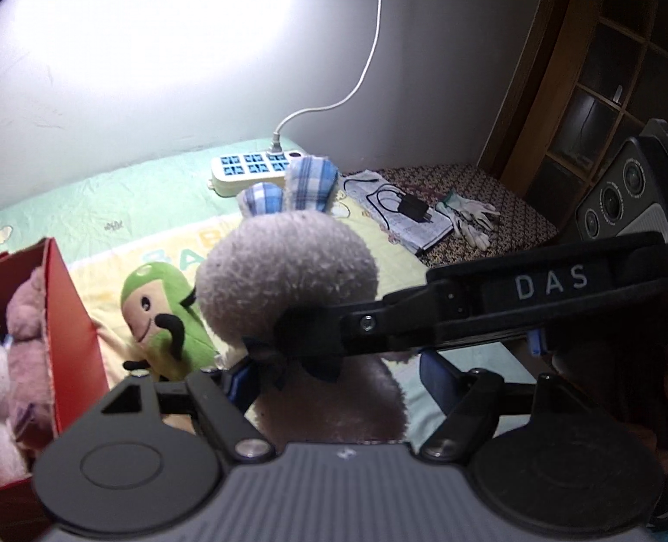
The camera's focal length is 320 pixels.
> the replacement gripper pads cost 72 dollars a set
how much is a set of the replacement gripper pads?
72 dollars
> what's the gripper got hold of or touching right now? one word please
plush
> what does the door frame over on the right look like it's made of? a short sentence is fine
it looks like it's made of wood.
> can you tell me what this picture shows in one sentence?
a black robot gripper is at a fluffy grey stuffed toy with plaid ears on a bed, with a green plush toy, a red box of soft toys and a white power strip nearby.
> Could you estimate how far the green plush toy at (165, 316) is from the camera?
21.7 centimetres.
